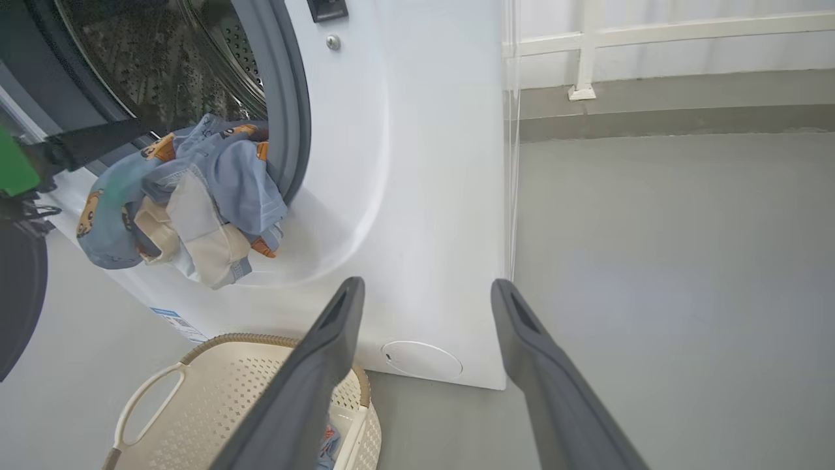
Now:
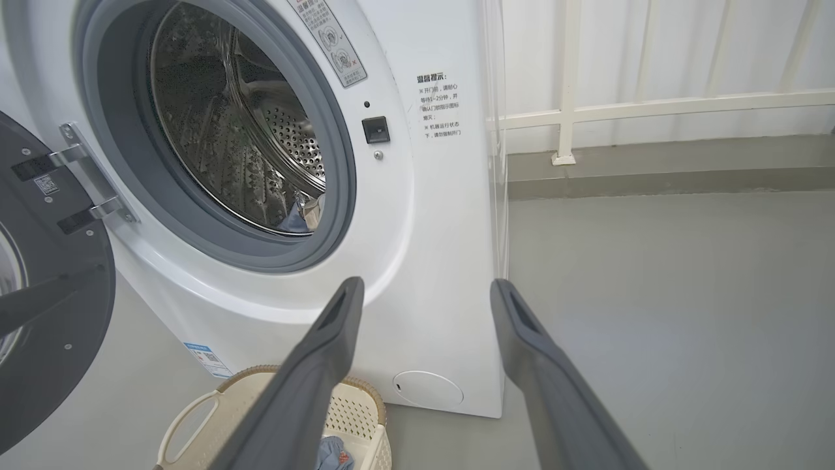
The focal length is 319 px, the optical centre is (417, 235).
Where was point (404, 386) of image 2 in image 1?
[394, 355]
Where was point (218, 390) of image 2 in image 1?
[182, 362]
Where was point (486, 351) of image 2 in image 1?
[493, 320]
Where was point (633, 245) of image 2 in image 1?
[659, 191]
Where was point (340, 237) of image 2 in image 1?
[298, 175]
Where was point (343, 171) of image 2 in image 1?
[286, 73]
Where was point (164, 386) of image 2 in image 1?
[142, 351]
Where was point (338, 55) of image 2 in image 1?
out of view
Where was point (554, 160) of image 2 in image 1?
[572, 95]
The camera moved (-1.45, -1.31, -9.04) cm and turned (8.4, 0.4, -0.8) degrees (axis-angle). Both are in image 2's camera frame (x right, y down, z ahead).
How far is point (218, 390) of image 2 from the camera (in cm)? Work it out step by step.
Same point in image 1: (182, 362)
Lens distortion: small
With the camera's turn undone = (182, 362) rotated by (-8.4, -0.4, 0.8) degrees = (159, 417)
Shift in x = 159 - 218 = -59 px
Pixels from centre = 159 - 417 = -258 px
Depth = (focal length * move right - pixels from centre * move ahead) / shift = (319 * (-1.45) - (-258) * (-9.04)) / (-59) = (-462.55 - 2332.32) / (-59) = -2794.87 / (-59) = 47.4 cm
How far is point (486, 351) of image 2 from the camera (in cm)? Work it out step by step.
Same point in image 1: (493, 320)
Lens distortion: small
With the camera's turn undone = (493, 320) rotated by (-8.4, -0.4, 0.8) degrees = (493, 373)
Shift in y = 373 - 351 = 22 px
Pixels from centre = 373 - 235 = 138 px
Depth = (focal length * move down - pixels from centre * move ahead) / shift = (319 * (-1.31) - 138 * (-9.04)) / 22 = (-417.89 - (-1247.52)) / 22 = 829.63 / 22 = 37.7 cm
